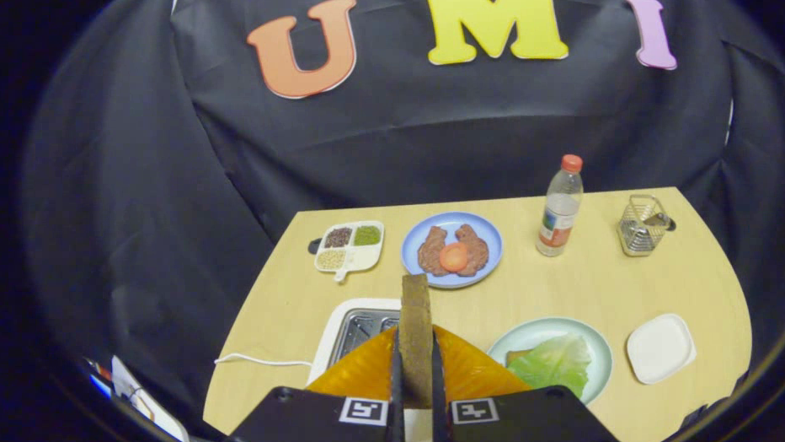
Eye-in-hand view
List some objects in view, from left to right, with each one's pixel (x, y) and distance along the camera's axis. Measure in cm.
white divided seasoning tray: [338, 253], 57.4 cm
brown meat patty: [429, 253], 54.4 cm
blue plate: [449, 221], 61.6 cm
tomato slice: [453, 257], 51.5 cm
brown meat patty: [477, 249], 53.4 cm
light green plate: [528, 335], 35.8 cm
clear plastic bottle: [564, 192], 40.2 cm
green lettuce leaf: [564, 360], 29.2 cm
metal wire basket: [644, 221], 37.8 cm

